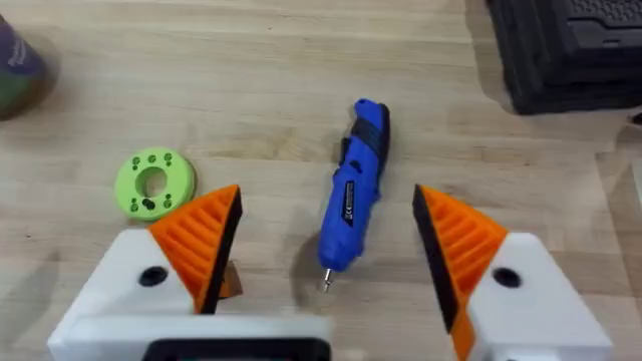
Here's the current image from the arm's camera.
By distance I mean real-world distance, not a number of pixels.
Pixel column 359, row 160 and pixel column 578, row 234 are 27.0 centimeters apart.
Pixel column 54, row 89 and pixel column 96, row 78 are 5.7 centimeters apart.
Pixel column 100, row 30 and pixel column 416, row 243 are 51.6 centimeters apart.
